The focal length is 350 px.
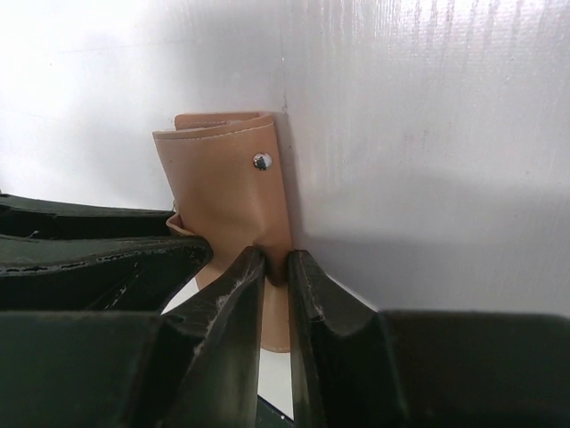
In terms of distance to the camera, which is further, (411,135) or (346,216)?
(346,216)

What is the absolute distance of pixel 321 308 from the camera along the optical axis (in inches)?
3.17

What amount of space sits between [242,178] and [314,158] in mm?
28

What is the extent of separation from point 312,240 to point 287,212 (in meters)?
0.016

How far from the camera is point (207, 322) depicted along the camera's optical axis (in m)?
0.071

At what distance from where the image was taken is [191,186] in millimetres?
150

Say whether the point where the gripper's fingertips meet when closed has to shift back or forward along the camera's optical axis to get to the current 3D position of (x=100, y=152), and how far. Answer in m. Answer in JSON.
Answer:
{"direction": "forward", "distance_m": 0.098}

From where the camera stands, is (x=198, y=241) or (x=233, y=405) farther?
(x=198, y=241)

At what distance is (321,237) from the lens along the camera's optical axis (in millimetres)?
143

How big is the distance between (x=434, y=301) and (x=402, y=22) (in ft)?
0.291

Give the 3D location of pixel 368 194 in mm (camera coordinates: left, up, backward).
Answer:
(-30, 6, -121)

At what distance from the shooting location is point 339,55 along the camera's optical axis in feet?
0.357

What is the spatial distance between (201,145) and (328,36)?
6.0 cm

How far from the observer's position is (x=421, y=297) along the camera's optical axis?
0.403 ft

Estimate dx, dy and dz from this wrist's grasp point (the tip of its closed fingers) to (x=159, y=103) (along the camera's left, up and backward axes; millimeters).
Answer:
(61, 74, -30)

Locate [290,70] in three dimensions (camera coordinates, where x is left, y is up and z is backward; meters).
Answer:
(-0.003, 0.049, -0.122)

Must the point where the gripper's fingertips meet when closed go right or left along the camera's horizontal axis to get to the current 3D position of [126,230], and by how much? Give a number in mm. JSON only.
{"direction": "left", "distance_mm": 69}

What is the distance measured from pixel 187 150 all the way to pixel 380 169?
7.6 centimetres

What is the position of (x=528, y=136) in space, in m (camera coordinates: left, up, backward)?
(-0.061, 0.018, -0.086)

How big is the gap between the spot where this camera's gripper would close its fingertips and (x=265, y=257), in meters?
0.007

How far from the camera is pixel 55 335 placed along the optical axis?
31 mm

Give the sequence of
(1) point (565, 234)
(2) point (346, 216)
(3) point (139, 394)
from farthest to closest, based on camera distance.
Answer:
(2) point (346, 216) → (1) point (565, 234) → (3) point (139, 394)

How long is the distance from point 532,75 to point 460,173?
0.095 feet

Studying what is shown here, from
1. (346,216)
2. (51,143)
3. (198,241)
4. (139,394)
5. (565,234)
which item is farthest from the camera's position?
(51,143)

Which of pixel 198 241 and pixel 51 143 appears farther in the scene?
pixel 51 143

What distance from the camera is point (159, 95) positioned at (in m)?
0.177

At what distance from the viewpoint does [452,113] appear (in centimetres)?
9.5
